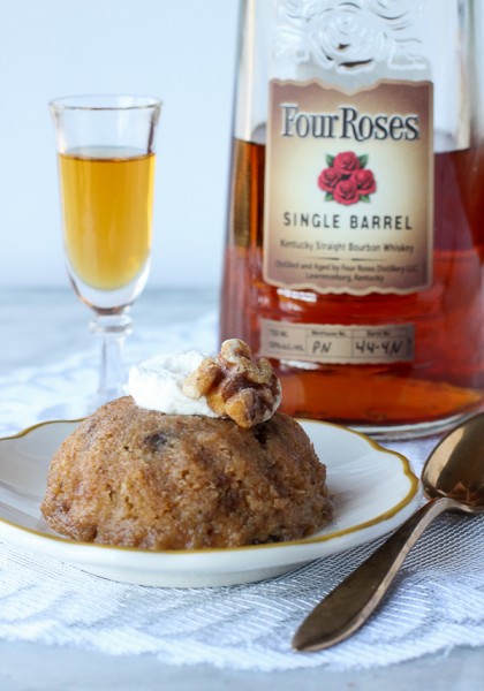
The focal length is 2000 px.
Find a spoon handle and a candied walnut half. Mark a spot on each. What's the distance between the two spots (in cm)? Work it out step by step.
Spoon handle: pixel (364, 585), depth ≈ 53.3 cm
Candied walnut half: pixel (236, 385), depth ≈ 56.3 cm
Difference in the image plane ≈ 6.3 cm
Depth difference = 56.3 - 53.3 = 3.0 cm
Straight-line distance = √(difference in the image plane² + depth difference²) = √(6.3² + 3.0²) = 7.0 cm
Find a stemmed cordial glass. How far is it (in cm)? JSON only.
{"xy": [107, 213], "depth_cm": 71.6}
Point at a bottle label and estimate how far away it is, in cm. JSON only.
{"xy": [348, 188], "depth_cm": 68.6}
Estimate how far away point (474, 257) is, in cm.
71.3
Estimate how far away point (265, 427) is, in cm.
57.3
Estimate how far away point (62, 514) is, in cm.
56.4
